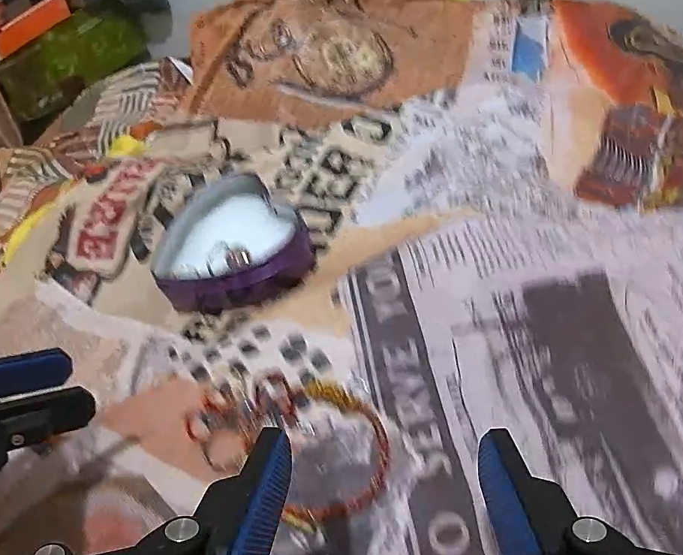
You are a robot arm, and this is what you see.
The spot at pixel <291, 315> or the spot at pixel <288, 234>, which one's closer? The spot at pixel <291, 315>.
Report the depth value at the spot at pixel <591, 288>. ~22.2cm.
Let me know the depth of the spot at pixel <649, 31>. ~47.1cm.
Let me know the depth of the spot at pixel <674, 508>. ~13.9cm.
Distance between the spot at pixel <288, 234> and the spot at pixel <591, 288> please ~17.2cm.
